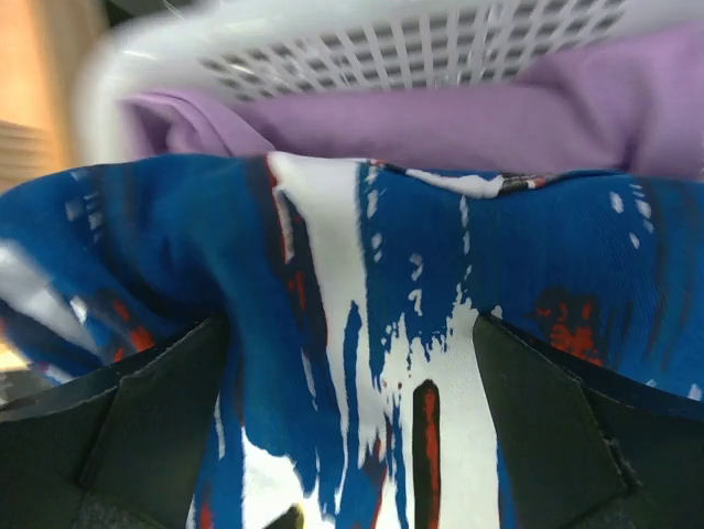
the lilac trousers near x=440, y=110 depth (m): 0.17
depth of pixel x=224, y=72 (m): 0.18
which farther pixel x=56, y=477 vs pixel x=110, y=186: pixel x=110, y=186
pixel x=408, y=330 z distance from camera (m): 0.14
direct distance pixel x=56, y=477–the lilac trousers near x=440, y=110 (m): 0.16
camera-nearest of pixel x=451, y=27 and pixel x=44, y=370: pixel x=44, y=370
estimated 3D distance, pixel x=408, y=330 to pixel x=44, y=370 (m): 0.11
